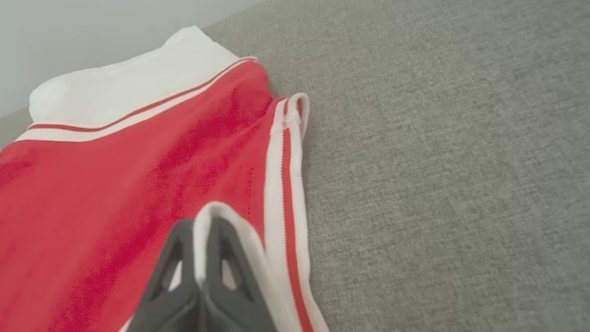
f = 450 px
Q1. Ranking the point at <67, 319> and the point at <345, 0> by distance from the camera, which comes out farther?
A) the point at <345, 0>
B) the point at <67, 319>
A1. A

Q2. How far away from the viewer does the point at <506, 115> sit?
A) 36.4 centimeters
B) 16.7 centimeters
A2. B

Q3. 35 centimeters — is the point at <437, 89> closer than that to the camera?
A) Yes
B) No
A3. A

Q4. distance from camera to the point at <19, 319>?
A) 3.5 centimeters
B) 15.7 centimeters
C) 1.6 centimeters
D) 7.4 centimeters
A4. B

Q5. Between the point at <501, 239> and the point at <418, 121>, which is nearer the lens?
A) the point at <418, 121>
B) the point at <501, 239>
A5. B

